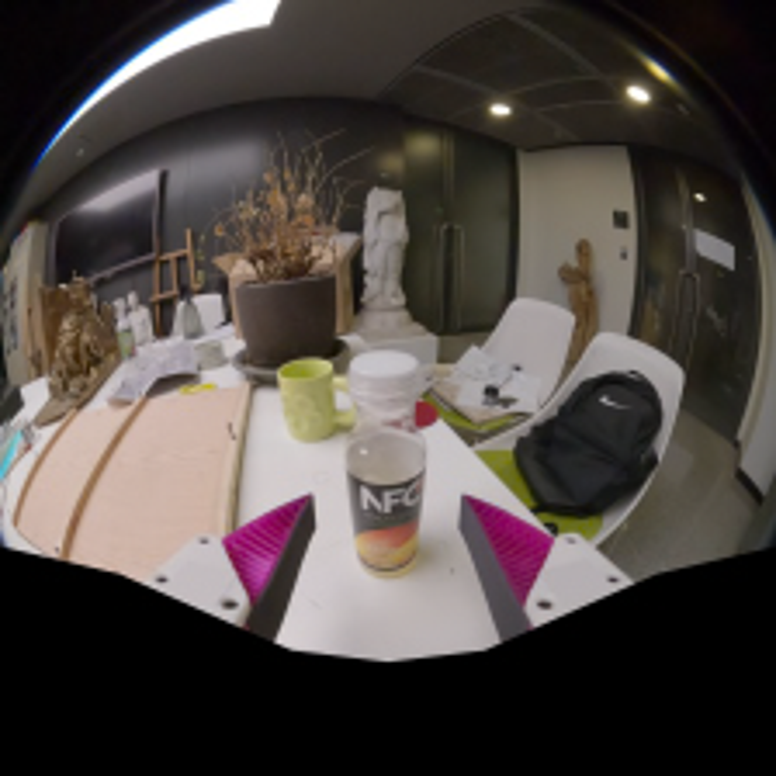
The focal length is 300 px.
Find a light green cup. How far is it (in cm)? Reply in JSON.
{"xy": [310, 386], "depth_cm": 37.9}
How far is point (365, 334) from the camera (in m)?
2.391
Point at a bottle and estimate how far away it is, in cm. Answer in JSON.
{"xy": [382, 452], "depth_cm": 17.9}
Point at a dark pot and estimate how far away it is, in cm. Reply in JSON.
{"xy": [285, 320], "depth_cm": 54.1}
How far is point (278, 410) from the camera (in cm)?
49.6
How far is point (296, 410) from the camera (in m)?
0.393
